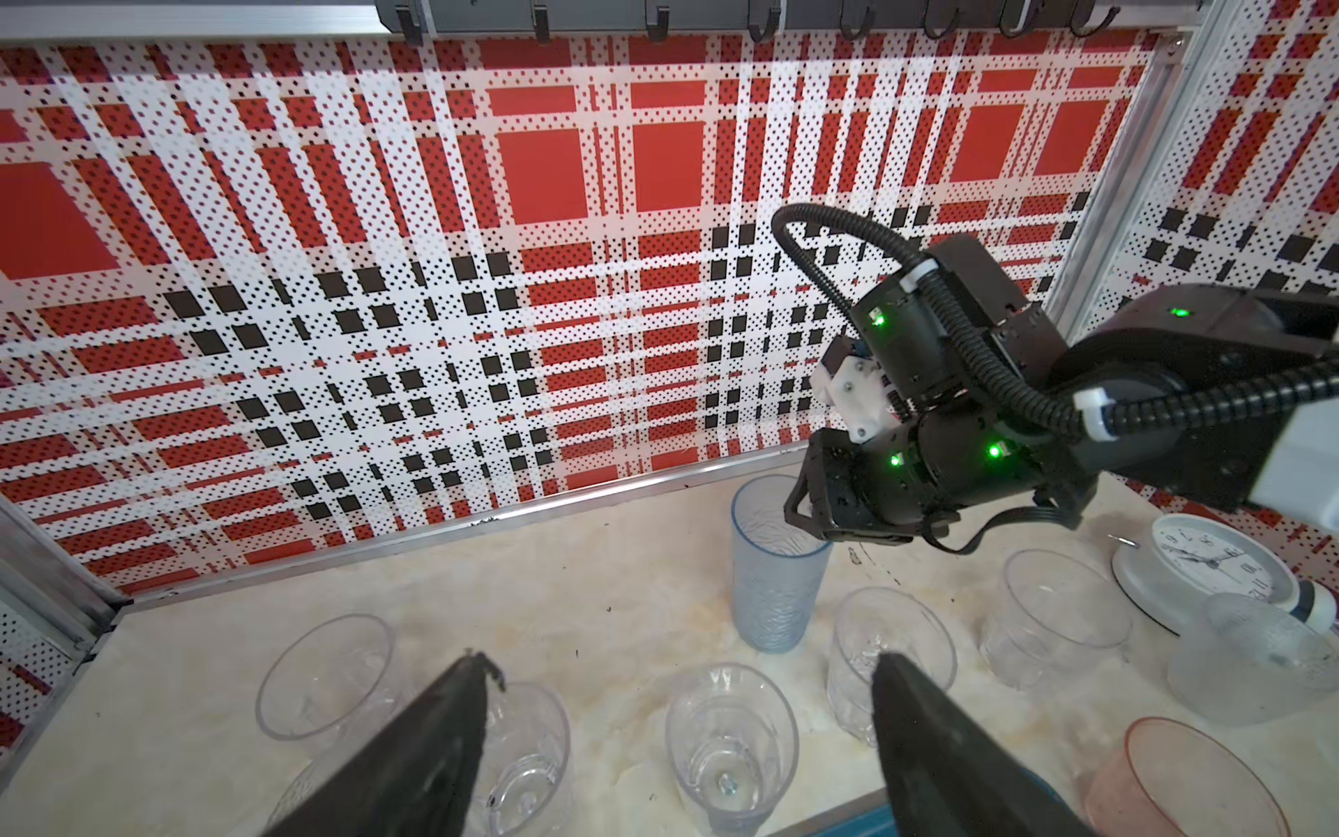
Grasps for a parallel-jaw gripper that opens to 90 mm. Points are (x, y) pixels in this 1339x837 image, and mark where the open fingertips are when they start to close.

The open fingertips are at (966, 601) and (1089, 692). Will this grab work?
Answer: No

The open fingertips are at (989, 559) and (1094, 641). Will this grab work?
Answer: Yes

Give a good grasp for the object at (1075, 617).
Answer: [[994, 577], [1105, 670]]

